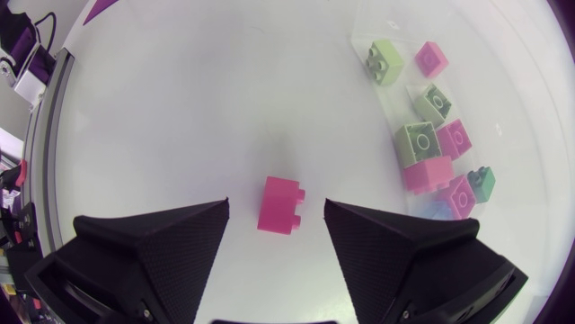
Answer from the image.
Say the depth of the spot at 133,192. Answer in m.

0.204 m

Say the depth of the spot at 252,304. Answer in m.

0.180 m

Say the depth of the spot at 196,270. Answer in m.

0.063 m

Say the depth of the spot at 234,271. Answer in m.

0.189 m

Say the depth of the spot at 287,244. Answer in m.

0.197 m

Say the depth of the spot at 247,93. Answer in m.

0.231 m

